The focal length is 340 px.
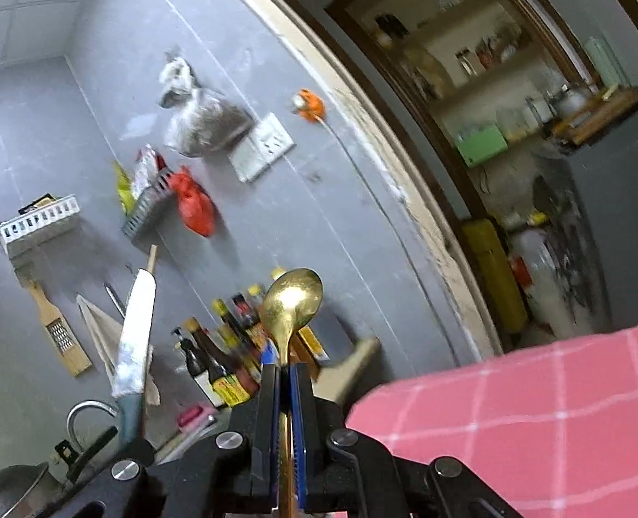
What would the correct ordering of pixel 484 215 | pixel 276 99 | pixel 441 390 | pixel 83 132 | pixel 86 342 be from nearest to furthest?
pixel 441 390, pixel 276 99, pixel 86 342, pixel 83 132, pixel 484 215

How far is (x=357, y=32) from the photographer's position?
1524 millimetres

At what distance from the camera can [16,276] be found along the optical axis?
62.9cm

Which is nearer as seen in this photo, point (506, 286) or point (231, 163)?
point (231, 163)

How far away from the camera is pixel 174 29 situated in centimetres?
66.9

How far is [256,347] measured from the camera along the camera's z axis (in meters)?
0.875

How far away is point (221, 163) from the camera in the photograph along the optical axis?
0.780m

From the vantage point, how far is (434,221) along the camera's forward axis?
2.009 feet

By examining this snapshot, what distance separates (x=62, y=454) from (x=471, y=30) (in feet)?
7.846

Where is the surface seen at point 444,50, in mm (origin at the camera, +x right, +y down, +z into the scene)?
(713, -1147, 1484)

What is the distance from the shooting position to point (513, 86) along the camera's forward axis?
1.385 metres

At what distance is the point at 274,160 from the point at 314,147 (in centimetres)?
10.1

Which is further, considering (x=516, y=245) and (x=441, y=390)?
(x=516, y=245)

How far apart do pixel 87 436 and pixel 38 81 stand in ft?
4.288

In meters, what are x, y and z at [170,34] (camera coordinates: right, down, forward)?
(-0.369, -0.612, 0.681)

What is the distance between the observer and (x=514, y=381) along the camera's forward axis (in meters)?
0.339

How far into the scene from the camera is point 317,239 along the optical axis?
737 mm

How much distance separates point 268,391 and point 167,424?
3.017 feet

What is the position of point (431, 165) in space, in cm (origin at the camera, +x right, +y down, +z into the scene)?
(59.6, -49.7, 165.3)

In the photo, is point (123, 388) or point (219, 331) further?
point (219, 331)

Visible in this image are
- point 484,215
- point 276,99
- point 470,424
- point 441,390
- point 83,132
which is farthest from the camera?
point 484,215

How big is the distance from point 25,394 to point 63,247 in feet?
1.431

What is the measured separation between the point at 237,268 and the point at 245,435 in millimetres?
846
